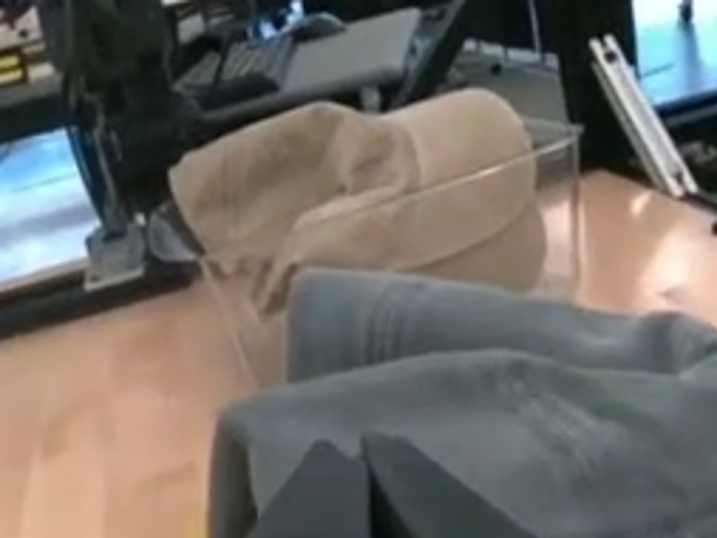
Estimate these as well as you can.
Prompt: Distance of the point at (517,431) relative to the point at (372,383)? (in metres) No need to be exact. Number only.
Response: 0.03

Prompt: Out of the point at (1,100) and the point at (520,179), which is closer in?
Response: point at (520,179)

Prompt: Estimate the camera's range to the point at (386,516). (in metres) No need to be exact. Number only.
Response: 0.09

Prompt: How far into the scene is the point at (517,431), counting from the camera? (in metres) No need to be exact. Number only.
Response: 0.17

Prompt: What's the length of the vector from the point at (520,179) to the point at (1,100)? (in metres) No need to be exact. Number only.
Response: 0.89

